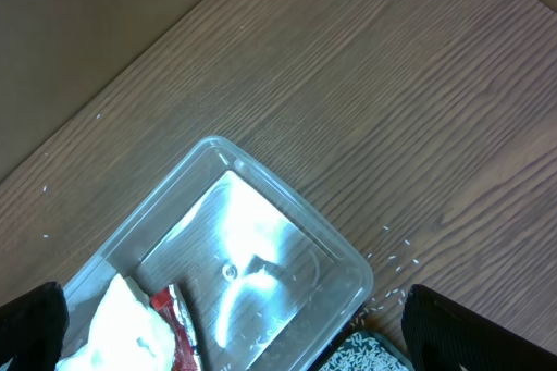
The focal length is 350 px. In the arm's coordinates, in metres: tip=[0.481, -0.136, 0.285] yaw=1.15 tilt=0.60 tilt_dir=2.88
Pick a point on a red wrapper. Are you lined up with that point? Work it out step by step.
Red wrapper: at (169, 306)
Spot straight below the gripper: (263, 251)
Offset right in the picture ≈ -0.096 m
Offset up in the picture ≈ -0.055 m
Picture right, in the arm's axes = (cos(yaw), sin(yaw)) = (cos(1.15), sin(1.15)) = (0.408, 0.913)
Picture up, in the arm's axes = (-sin(yaw), cos(yaw)) = (-0.913, 0.408)
Move = offset right × picture right + offset up × picture up = -0.096 × (0.408, 0.913) + (-0.055) × (-0.913, 0.408) = (0.011, -0.110) m
Goal = tip + move = (0.481, -0.136) + (0.011, -0.110) = (0.492, -0.246) m
Length of the move = √(0.011² + (-0.110)²) = 0.111 m
Lined up (within 0.02 m)? 0.111 ≥ 0.02, so no
